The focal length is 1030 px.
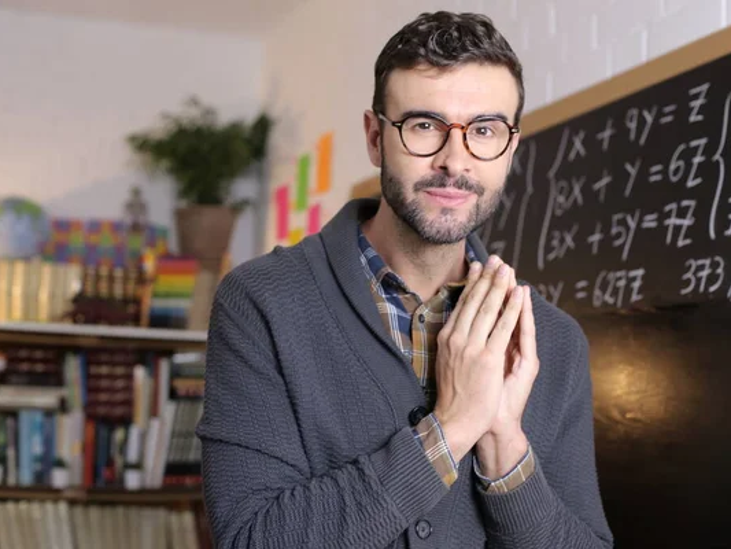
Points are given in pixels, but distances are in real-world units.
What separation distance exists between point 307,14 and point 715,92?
295cm

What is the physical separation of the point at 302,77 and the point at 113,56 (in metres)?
1.05

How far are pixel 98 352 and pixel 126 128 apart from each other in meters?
1.44

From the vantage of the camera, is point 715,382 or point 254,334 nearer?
point 254,334

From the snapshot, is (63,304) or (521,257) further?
(63,304)

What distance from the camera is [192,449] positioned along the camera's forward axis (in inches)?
166

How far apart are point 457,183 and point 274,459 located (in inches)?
16.8

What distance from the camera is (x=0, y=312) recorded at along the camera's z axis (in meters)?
4.20

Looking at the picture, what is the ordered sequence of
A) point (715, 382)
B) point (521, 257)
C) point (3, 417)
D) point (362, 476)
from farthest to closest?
point (3, 417)
point (521, 257)
point (715, 382)
point (362, 476)

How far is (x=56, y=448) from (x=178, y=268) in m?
0.91

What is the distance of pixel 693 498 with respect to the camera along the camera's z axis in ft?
6.69

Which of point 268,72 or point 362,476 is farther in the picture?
point 268,72

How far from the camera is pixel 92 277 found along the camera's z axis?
14.2 feet

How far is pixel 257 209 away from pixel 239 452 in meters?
4.10

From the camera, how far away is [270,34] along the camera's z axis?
17.3ft

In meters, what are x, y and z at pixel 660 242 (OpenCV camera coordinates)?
(0.63, -0.07, 2.19)

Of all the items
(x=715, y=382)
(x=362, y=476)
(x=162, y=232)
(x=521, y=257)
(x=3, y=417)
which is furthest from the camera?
(x=162, y=232)

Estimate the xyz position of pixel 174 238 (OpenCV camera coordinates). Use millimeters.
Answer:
(-955, -182, 5174)

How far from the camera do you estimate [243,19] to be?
16.6ft

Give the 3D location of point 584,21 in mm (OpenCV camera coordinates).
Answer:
(555, -640, 2602)

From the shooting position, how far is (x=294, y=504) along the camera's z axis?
48.9 inches

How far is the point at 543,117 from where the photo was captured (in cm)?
275

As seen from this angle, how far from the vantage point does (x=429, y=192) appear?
136 centimetres
